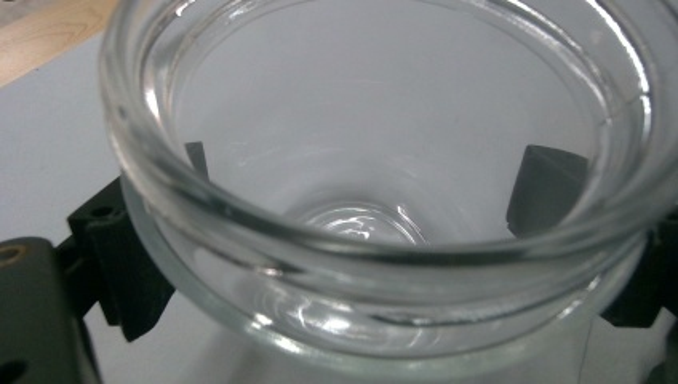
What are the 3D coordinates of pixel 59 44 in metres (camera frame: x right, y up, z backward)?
(-0.192, 0.102, -0.236)

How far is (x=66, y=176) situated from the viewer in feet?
0.53

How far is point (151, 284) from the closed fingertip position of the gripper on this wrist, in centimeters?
6.1

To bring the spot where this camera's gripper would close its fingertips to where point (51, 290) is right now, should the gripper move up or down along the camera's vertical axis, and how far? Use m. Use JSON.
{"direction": "down", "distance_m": 0.021}

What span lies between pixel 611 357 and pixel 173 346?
0.15m

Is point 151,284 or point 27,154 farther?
point 27,154

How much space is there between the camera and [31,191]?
0.16 m

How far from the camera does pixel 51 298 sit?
0.06 metres

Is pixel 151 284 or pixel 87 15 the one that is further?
pixel 87 15

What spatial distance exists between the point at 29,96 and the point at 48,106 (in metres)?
0.01

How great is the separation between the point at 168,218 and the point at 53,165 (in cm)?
13.6

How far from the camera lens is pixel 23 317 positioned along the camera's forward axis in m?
0.05

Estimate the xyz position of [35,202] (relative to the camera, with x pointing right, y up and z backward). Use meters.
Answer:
(-0.135, -0.004, -0.153)

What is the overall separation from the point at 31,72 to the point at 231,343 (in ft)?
0.65

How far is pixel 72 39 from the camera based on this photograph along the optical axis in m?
0.24

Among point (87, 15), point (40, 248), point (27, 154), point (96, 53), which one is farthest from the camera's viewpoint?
point (87, 15)

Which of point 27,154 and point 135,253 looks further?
point 27,154

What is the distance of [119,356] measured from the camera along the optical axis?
0.12 m

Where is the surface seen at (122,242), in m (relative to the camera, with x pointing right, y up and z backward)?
(-0.043, -0.010, -0.069)

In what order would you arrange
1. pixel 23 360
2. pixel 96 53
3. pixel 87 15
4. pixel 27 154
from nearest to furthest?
pixel 23 360 < pixel 27 154 < pixel 96 53 < pixel 87 15

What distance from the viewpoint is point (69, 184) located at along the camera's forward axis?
0.520 feet

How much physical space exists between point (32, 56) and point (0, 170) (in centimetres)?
11.3

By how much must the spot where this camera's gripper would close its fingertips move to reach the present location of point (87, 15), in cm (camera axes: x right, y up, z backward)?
(-18.9, 12.5, -14.4)

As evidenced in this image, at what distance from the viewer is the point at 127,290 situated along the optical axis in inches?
2.79

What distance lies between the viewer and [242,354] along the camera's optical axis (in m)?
0.12

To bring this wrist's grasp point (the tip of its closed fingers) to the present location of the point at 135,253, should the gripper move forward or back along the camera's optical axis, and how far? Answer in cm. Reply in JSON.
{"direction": "back", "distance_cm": 3.7}
